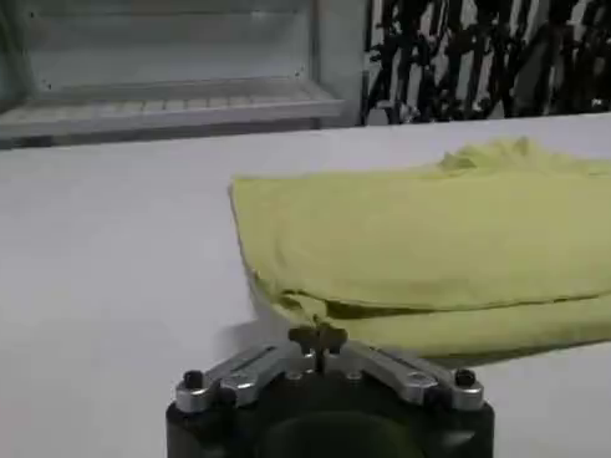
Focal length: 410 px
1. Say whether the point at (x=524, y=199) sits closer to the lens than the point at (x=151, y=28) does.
yes
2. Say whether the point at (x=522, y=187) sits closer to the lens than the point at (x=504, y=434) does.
no
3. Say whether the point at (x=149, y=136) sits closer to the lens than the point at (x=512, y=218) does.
no
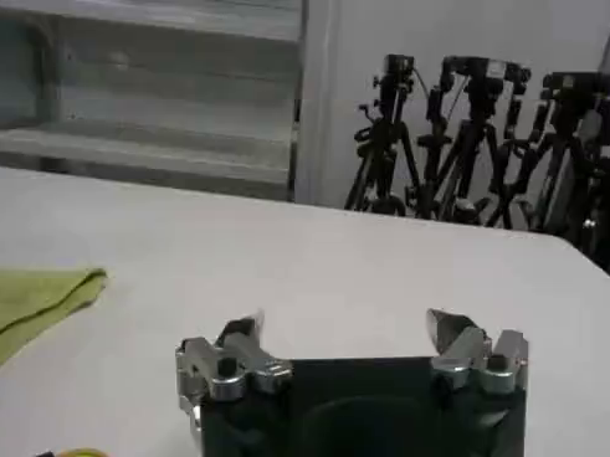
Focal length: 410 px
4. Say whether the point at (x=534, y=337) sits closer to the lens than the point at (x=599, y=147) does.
yes
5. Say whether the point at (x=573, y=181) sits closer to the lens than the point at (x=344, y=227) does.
no
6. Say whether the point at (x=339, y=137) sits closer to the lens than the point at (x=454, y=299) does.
no
